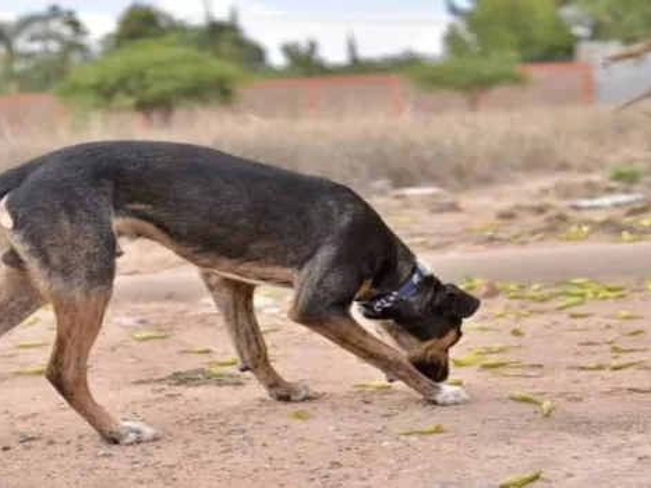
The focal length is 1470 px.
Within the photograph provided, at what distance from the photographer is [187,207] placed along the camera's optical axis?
563cm

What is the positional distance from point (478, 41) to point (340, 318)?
37330 mm

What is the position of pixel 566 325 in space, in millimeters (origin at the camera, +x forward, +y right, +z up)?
(7634, 1244, -421)

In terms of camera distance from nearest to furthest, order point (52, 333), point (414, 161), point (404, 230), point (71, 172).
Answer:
point (71, 172) < point (52, 333) < point (404, 230) < point (414, 161)

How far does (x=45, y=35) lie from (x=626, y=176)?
99.4ft

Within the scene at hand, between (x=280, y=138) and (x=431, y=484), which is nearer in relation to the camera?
(x=431, y=484)

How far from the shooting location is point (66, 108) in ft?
71.5

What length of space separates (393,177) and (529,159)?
1991 millimetres

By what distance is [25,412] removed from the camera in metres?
5.93

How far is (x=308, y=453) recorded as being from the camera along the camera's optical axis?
5060 millimetres

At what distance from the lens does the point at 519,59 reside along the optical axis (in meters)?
39.5

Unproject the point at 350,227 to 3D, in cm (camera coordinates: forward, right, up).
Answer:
(591, 10, 6)

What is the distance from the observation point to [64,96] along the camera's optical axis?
24690mm

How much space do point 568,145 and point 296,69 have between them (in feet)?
87.3

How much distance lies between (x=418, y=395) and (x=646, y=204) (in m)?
6.55

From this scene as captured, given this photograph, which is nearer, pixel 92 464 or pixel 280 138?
pixel 92 464

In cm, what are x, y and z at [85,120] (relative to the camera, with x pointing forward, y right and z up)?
(1685, -276, 142)

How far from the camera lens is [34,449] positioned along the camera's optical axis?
5.27 metres

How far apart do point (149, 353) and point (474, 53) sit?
32.2 metres

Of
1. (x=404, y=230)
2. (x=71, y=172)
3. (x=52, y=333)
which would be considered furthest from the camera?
(x=404, y=230)

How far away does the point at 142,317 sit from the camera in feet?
27.1

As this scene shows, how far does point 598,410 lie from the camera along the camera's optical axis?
18.2 feet

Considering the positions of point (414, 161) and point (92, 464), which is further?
point (414, 161)
